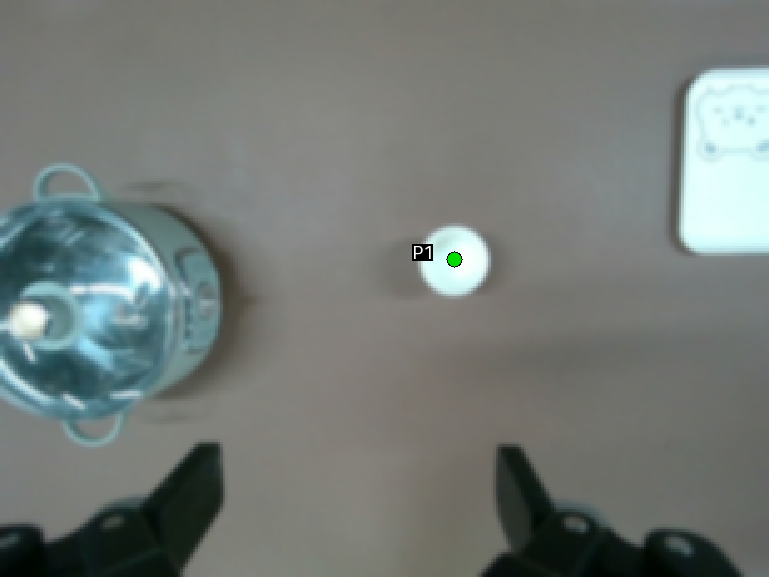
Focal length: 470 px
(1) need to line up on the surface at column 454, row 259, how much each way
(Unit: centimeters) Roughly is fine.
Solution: right by 9 cm / up by 7 cm
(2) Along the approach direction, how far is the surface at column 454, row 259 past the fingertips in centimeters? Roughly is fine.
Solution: 41 cm
